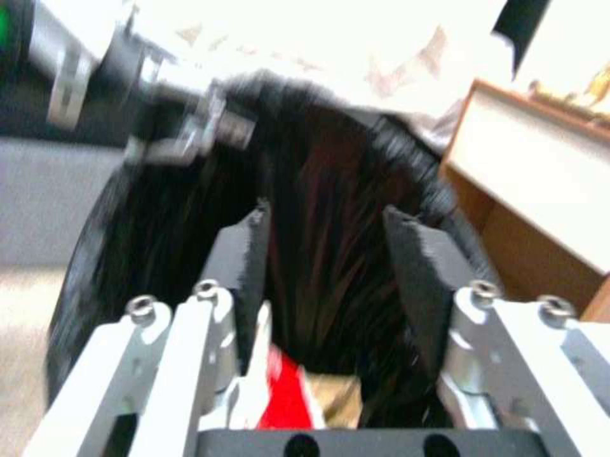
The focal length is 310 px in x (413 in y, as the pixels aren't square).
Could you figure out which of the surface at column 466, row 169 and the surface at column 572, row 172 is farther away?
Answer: The surface at column 466, row 169.
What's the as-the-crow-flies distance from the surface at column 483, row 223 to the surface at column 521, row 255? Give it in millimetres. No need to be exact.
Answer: About 131 mm.
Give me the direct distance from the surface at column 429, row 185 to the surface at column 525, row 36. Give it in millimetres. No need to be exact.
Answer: About 988 mm.
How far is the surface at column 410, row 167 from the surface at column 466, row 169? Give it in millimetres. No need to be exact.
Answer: About 617 mm.
